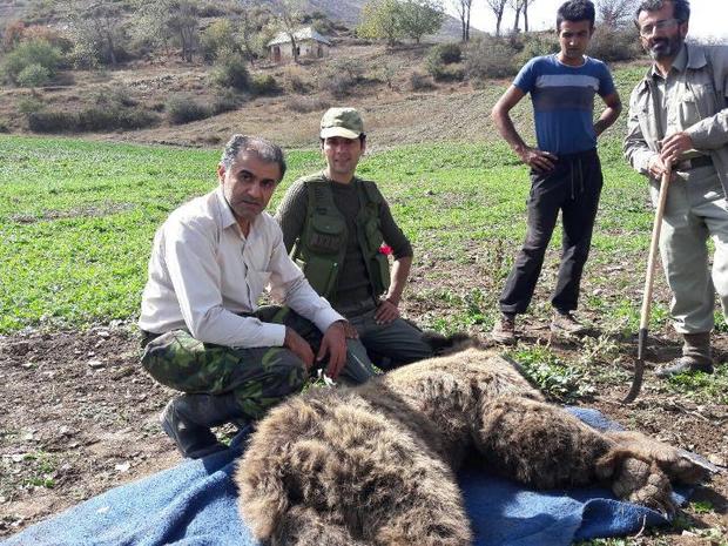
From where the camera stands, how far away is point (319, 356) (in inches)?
160

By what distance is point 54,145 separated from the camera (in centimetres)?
3247

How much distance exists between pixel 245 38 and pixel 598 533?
7430cm

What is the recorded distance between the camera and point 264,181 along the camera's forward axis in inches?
149

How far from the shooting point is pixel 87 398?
5.20 m

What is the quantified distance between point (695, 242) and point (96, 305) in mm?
5830

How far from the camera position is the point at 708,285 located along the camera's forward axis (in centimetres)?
502

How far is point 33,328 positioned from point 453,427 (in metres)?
5.02

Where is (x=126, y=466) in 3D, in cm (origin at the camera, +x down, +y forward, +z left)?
(116, 415, 142)

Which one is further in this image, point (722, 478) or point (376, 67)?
point (376, 67)

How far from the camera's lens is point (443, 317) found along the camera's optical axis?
6.68m

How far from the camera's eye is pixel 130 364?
5789 millimetres

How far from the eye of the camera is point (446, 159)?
22.0m

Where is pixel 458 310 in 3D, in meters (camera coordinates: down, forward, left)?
(0.37, 6.88, -0.93)

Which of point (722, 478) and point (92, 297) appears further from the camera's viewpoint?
point (92, 297)

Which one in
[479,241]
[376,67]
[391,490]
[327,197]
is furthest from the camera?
[376,67]

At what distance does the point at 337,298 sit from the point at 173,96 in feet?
151

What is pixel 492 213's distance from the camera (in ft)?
40.9

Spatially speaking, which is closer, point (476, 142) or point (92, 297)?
point (92, 297)

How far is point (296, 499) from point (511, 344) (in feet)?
10.2

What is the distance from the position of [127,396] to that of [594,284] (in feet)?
16.1

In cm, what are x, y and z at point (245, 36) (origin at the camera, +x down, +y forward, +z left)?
(-2453, 7231, 1226)

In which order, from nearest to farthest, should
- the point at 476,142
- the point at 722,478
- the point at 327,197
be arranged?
the point at 722,478 < the point at 327,197 < the point at 476,142
